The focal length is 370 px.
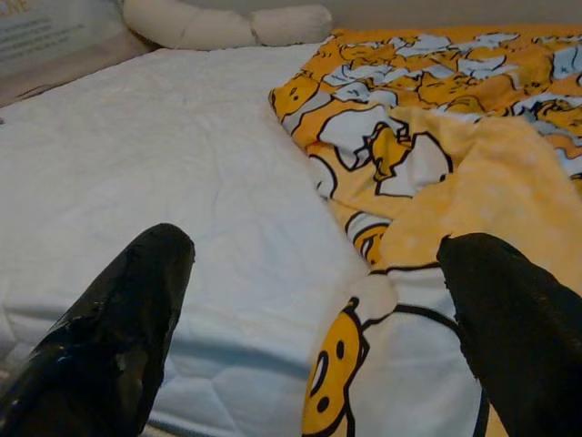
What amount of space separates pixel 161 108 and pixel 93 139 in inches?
6.80

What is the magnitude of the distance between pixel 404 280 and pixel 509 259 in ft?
0.585

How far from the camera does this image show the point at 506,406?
0.073 meters

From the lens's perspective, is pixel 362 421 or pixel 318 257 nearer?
pixel 362 421

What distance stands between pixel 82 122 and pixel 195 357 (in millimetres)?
702

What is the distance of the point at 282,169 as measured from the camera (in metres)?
0.551

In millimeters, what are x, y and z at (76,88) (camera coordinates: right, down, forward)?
(-609, -365, 1066)

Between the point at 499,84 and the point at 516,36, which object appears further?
the point at 516,36

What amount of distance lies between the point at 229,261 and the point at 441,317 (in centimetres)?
23.7

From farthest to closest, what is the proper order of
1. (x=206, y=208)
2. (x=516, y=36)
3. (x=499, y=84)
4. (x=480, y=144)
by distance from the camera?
1. (x=516, y=36)
2. (x=499, y=84)
3. (x=206, y=208)
4. (x=480, y=144)

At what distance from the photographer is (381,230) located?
1.221ft

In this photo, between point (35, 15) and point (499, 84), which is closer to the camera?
point (499, 84)

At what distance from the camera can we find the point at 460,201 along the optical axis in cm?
29.1

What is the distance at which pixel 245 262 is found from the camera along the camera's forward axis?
39.7 cm

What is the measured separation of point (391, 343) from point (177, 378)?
20.2cm

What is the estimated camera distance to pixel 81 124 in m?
0.813

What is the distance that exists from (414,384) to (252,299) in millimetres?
177

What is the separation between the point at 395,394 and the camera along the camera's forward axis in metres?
0.214

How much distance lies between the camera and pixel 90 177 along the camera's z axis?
60.0cm

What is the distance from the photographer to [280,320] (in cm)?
32.9

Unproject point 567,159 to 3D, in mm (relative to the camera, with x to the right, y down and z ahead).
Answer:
(358, -70, 465)

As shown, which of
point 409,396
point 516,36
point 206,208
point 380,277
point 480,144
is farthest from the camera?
point 516,36

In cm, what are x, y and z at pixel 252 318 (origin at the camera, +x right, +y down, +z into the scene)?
(-3.2, 9.4, 33.5)
